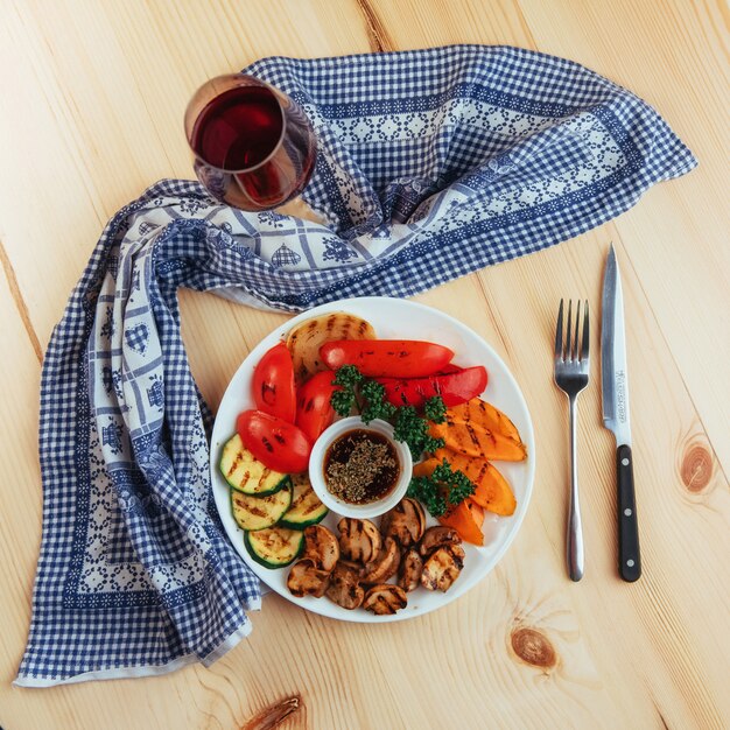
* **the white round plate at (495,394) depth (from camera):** 34 inches
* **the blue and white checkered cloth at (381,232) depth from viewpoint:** 34 inches
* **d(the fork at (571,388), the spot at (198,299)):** 11 inches
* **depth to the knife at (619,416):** 34 inches
